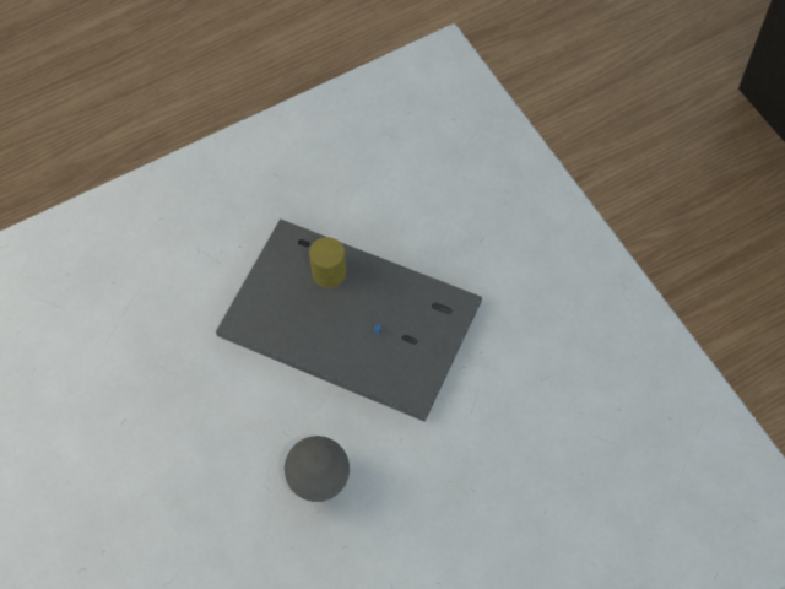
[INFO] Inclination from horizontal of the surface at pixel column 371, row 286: 0°
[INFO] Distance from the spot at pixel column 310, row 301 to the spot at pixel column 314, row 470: 189mm
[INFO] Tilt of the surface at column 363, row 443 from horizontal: 0°
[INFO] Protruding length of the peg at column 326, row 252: 40mm
